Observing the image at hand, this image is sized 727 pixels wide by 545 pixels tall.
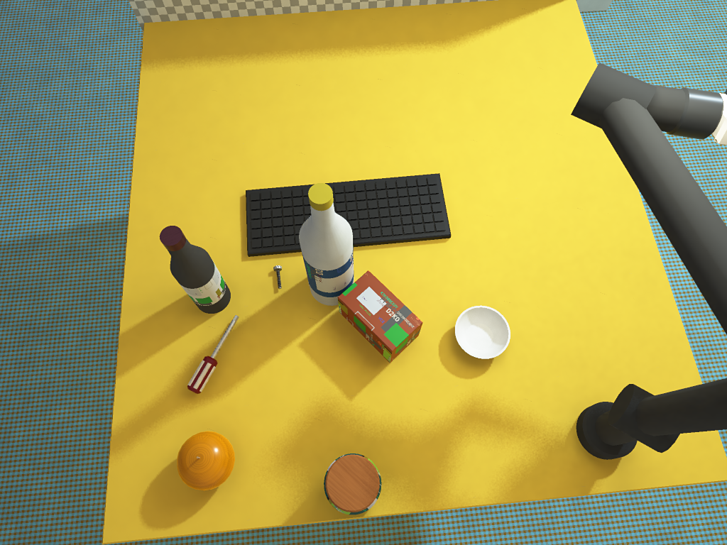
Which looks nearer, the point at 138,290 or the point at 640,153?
the point at 640,153

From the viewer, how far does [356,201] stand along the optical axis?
101.5cm

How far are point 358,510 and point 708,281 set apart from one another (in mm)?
481

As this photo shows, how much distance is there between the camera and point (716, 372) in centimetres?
164.6

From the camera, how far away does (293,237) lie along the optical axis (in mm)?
983

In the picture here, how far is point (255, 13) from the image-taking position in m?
1.204

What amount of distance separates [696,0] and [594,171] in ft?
5.650

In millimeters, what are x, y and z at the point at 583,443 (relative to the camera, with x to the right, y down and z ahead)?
(333, 259, 851)

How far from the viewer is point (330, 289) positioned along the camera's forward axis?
0.881 meters

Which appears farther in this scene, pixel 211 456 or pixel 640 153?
pixel 211 456

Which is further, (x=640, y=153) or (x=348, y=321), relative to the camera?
(x=348, y=321)

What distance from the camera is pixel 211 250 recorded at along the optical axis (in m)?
0.990

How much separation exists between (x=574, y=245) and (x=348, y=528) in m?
0.960

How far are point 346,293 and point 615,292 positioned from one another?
18.32 inches

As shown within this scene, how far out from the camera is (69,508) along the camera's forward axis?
1.494 metres

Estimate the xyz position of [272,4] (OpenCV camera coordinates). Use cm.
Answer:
(-19.1, -56.6, 118.9)

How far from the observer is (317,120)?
43.41 inches
